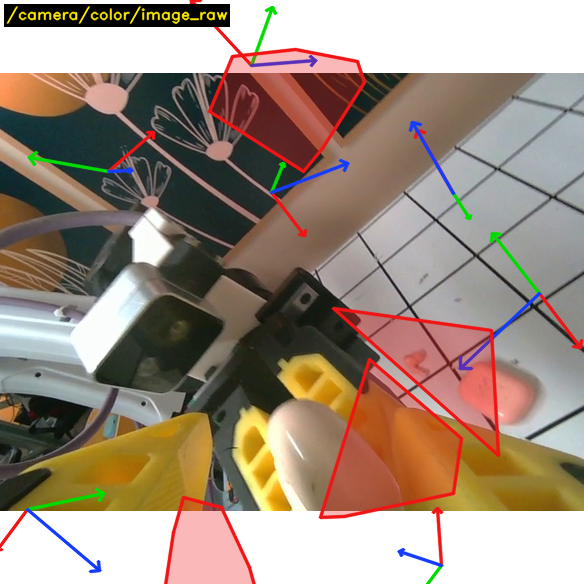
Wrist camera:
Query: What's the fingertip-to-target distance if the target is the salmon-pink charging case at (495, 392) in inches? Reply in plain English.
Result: About 11.9 inches from the salmon-pink charging case at (495, 392).
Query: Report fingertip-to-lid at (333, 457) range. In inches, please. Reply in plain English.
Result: It's 0.7 inches.
